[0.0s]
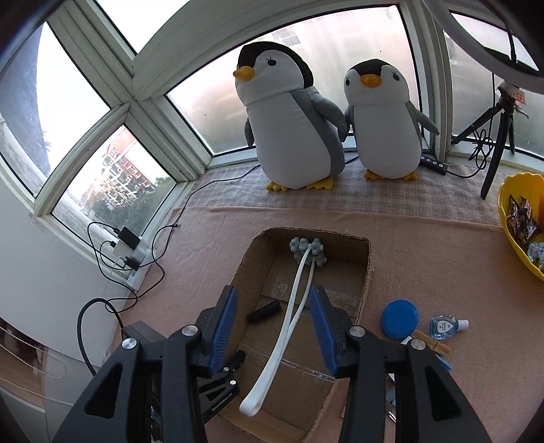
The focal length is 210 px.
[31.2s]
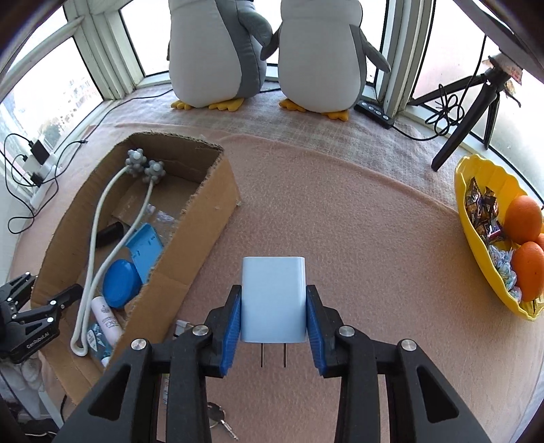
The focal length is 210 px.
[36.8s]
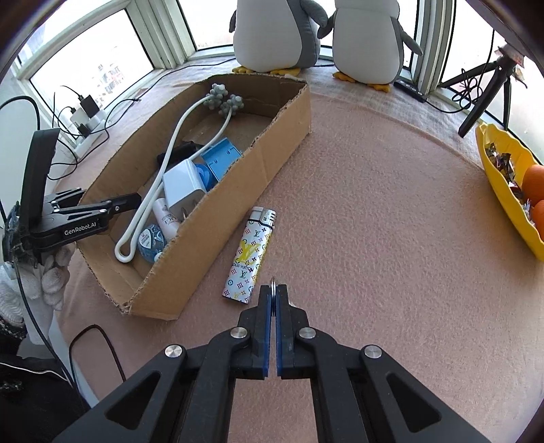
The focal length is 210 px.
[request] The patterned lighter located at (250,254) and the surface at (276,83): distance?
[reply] 18.6 cm
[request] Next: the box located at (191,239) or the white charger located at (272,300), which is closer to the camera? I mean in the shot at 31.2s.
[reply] the white charger
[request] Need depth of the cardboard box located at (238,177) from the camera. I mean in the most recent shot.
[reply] 14.3 cm
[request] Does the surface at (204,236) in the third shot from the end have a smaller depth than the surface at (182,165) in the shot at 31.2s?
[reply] no
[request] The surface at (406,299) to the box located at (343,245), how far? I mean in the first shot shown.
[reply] 11.1 cm
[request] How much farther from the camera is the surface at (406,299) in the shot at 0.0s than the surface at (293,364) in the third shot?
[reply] 15.7 cm
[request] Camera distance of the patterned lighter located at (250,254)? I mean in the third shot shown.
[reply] 16.4 cm
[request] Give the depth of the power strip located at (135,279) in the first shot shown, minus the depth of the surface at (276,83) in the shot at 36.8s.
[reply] 28.8 cm
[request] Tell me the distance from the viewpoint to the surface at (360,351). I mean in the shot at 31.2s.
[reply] 6.4 cm
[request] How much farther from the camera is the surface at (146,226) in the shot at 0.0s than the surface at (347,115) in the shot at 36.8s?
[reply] 36.5 cm
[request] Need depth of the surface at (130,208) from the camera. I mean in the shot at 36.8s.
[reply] 19.6 cm
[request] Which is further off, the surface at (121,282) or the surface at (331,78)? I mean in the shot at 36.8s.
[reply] the surface at (331,78)
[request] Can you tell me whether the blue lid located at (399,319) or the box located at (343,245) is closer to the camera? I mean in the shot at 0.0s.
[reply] the blue lid
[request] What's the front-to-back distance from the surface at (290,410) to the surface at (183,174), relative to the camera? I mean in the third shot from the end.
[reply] 45.5 cm
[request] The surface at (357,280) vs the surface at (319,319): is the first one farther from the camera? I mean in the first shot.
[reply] yes
